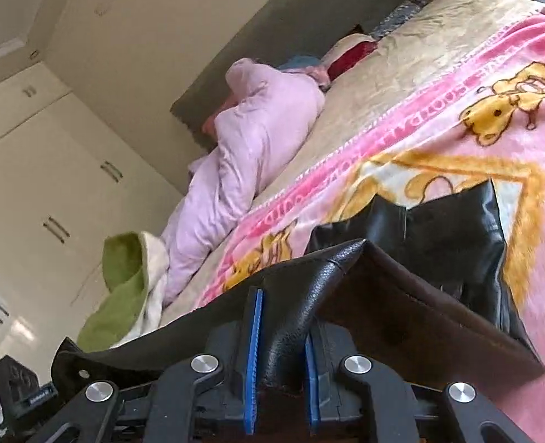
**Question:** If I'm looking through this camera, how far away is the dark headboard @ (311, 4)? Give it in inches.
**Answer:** 69.6 in

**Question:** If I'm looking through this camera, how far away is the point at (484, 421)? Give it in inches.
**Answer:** 2.1 in

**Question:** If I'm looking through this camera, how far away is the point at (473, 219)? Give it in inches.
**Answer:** 12.1 in

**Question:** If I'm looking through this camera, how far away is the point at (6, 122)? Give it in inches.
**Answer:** 87.4 in

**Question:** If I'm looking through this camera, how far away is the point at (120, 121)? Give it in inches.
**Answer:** 115.2 in

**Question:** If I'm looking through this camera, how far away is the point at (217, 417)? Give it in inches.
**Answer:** 2.5 in

